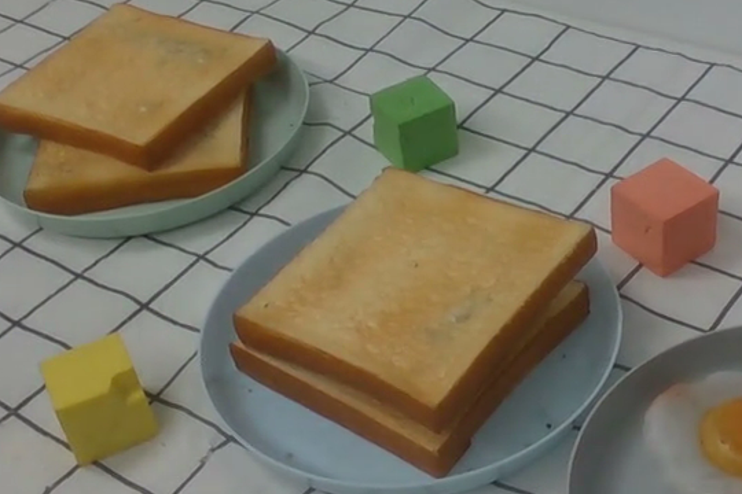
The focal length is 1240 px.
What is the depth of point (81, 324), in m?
0.600
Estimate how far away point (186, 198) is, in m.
0.660
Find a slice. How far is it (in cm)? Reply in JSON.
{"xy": [118, 96], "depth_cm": 68.9}
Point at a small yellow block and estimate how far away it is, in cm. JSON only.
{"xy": [106, 419], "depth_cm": 52.0}
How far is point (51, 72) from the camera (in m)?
0.716
